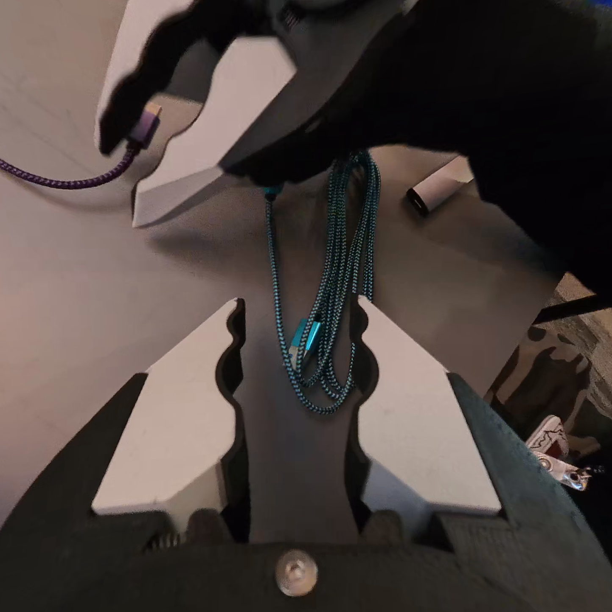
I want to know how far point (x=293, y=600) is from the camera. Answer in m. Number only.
0.043
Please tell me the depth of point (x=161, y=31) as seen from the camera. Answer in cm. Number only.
13.8
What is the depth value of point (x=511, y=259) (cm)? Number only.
26.9
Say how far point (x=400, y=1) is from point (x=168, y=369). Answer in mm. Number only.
115
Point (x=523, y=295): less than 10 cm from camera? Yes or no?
no
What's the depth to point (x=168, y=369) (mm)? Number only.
91
